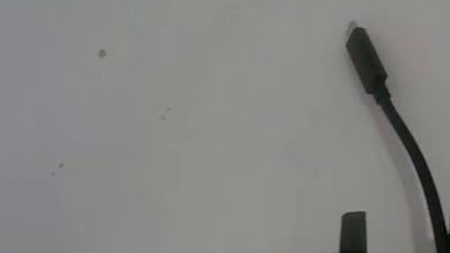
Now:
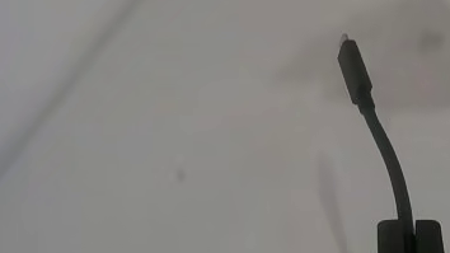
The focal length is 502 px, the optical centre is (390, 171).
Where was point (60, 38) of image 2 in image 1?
out of view
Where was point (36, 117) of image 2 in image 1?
out of view
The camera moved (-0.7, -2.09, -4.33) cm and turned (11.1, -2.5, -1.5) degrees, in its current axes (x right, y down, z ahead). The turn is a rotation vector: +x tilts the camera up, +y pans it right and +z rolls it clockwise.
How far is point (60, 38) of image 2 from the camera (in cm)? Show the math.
Same point in image 1: out of view, so can't triangulate
Depth by eye ~ 41.5 cm
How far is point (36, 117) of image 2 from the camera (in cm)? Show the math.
Same point in image 1: out of view, so can't triangulate
Depth by eye ~ 40.9 cm
